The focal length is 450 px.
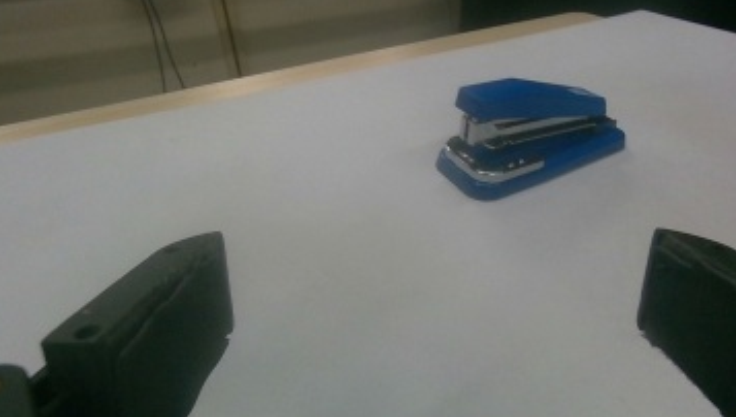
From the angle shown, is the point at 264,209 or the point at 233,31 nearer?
the point at 264,209

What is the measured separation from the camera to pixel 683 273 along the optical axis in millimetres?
77

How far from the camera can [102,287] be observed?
0.228 metres

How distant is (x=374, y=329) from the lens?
0.200 meters

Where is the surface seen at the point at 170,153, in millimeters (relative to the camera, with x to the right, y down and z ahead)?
(-143, -39, 332)

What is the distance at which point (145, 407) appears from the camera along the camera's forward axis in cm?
6.6

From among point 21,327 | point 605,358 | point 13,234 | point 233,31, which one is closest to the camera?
point 605,358

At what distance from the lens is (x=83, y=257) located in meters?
0.248

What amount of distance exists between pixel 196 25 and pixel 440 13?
0.912 m

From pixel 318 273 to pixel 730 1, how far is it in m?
0.920

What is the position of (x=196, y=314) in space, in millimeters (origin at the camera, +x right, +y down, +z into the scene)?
(-30, 19, 80)

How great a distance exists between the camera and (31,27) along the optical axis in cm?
116.2

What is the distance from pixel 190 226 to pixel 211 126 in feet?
0.409

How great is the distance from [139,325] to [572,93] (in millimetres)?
286

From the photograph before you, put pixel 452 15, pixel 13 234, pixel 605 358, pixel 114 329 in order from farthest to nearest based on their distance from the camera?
pixel 452 15, pixel 13 234, pixel 605 358, pixel 114 329

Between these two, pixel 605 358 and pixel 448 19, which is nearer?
pixel 605 358

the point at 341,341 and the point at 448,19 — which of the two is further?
the point at 448,19

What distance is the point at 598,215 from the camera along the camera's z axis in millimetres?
254

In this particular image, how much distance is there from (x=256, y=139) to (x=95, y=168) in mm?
111

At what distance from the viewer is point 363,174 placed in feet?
0.981

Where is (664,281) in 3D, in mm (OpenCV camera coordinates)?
(57, 14, 82)

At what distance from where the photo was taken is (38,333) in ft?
0.680

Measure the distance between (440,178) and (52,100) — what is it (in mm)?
1342
